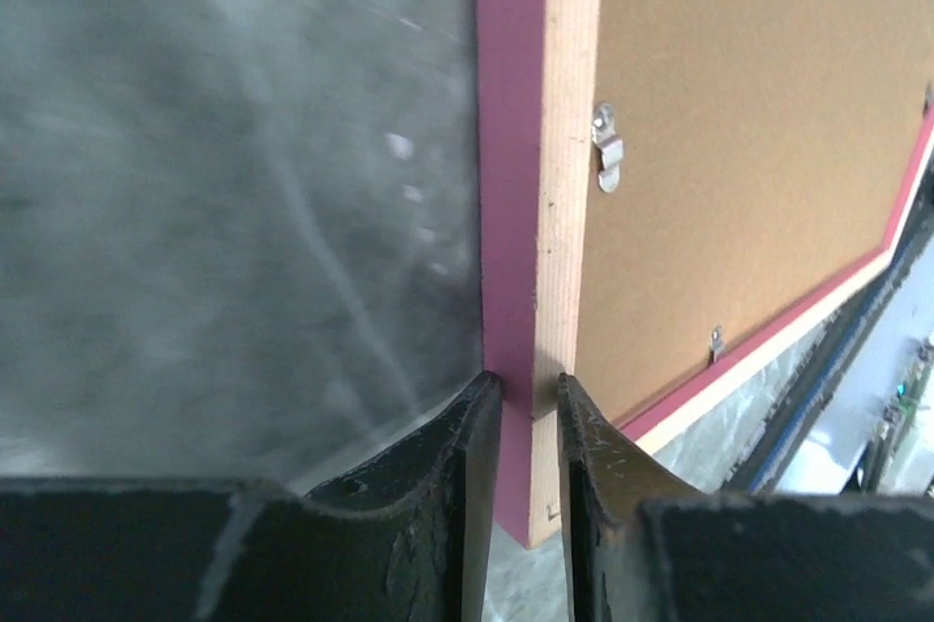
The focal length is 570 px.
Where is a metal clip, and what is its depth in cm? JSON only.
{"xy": [604, 137], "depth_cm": 14.5}
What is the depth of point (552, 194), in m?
0.122
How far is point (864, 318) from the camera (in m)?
0.460
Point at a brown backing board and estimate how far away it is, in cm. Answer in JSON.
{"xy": [766, 91], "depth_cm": 19.9}
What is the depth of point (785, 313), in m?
0.300
